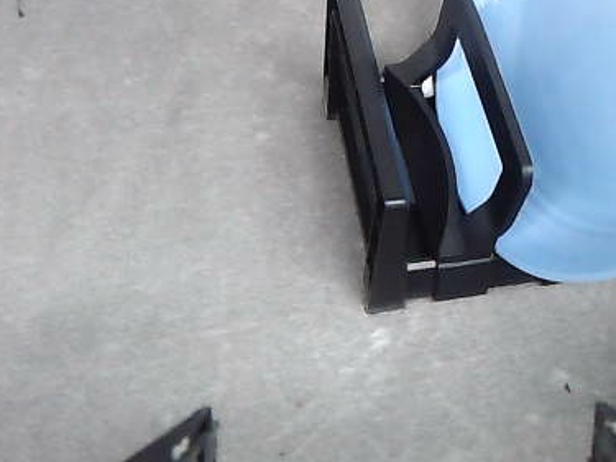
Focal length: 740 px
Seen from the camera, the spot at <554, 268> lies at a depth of 27.6 cm.
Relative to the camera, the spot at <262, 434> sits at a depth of 29.1 cm.
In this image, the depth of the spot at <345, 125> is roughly 34.8 cm.
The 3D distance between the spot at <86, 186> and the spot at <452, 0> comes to 18.2 cm.
